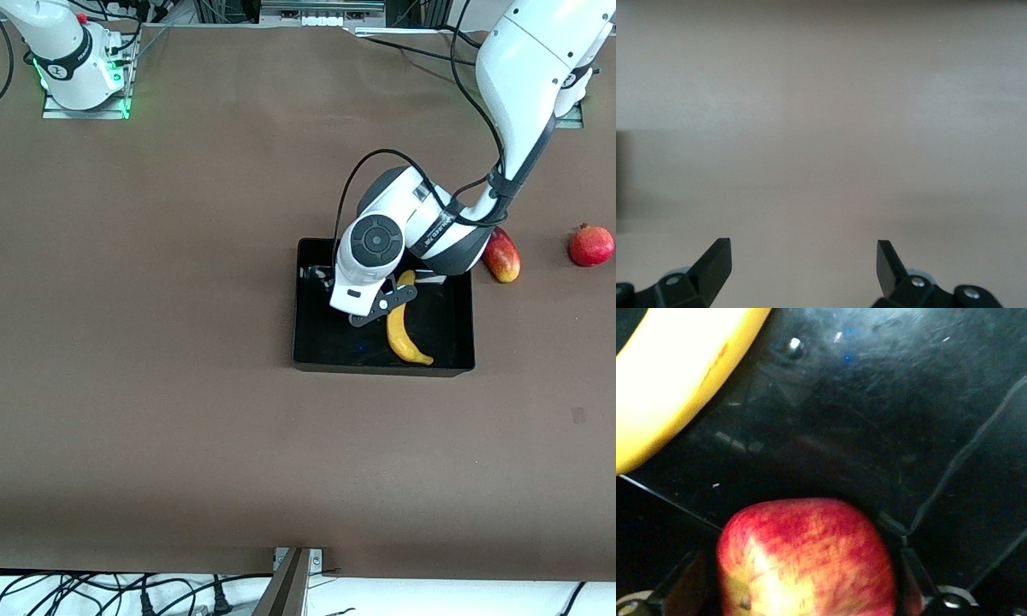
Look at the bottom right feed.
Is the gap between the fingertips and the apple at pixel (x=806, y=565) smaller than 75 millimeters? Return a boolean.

true

